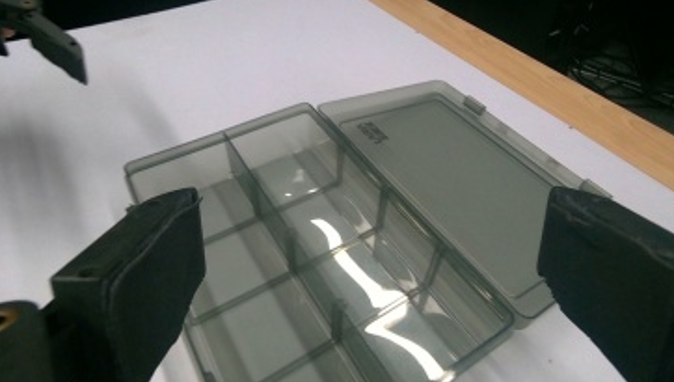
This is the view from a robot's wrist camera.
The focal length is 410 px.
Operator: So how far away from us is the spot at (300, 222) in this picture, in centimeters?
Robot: ~27.0 centimeters
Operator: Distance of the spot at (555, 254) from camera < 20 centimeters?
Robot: yes
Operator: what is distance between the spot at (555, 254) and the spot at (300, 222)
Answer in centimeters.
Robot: ~20.0 centimeters
